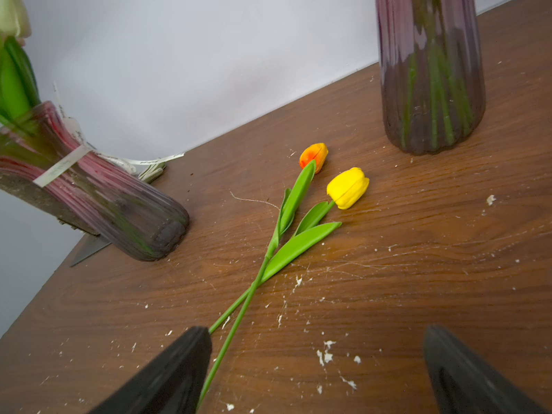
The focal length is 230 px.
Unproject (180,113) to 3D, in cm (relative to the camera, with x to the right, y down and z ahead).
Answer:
(-24.6, -23.2, 65.5)

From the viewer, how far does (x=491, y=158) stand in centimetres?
19.9

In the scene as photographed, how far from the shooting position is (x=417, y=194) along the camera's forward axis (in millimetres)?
221

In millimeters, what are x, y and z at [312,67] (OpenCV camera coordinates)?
(82, -282, 496)

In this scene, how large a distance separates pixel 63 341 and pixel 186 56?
21.54 inches

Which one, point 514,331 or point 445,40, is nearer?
point 514,331

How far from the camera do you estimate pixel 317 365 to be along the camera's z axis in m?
0.182

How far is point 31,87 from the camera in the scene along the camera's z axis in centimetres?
29.6

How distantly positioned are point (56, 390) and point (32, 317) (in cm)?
29.6

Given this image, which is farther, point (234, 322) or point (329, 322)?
point (234, 322)

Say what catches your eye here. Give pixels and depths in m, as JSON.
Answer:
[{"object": "yellow tulip", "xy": [347, 188], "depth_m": 0.239}, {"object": "orange tulip", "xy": [313, 157], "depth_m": 0.319}]

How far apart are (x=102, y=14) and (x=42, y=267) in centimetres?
57.8

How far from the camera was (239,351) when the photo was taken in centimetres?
22.8

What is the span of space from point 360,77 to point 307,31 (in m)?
0.133

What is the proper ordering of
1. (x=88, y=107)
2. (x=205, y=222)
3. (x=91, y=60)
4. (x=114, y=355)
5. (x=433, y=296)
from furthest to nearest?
(x=88, y=107), (x=91, y=60), (x=205, y=222), (x=114, y=355), (x=433, y=296)

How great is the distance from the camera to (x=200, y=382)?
90mm

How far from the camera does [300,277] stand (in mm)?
240

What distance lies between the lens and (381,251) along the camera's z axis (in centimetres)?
20.7
